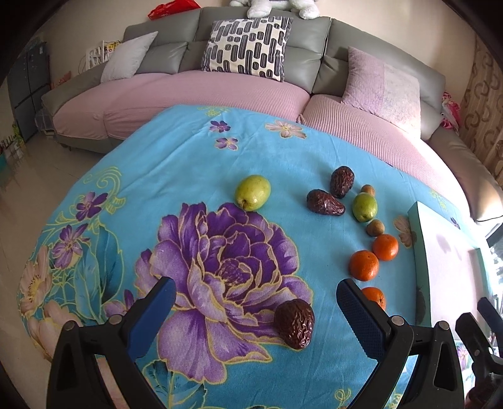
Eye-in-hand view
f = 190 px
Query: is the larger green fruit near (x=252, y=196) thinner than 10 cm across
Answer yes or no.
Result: yes
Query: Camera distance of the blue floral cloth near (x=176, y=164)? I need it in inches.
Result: 10.3 in from the camera.
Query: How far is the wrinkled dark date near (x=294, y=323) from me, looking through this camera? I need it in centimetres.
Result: The depth is 13.7 cm.
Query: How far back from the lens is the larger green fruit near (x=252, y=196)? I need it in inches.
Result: Its depth is about 8.5 in.
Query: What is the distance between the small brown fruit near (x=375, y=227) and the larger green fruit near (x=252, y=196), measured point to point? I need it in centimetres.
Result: They're about 16.9 cm apart.
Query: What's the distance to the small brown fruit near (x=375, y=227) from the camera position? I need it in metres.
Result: Around 0.224 m.
